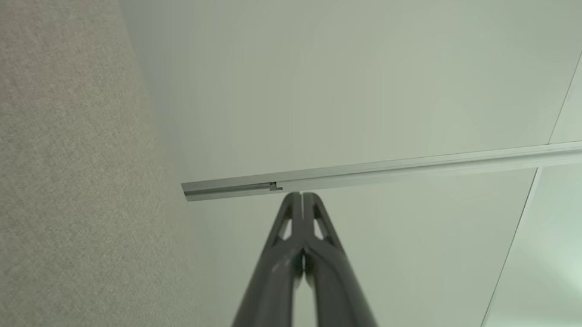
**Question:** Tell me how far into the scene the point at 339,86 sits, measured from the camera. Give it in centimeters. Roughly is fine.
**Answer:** approx. 66 centimeters

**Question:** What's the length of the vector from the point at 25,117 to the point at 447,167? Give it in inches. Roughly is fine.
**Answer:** approx. 31 inches

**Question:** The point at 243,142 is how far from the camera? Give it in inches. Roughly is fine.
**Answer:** approx. 28 inches

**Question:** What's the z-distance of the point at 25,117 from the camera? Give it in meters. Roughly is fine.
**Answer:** approx. 0.18 meters

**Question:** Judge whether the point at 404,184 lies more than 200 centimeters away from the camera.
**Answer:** no

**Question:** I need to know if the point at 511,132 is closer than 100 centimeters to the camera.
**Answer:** yes

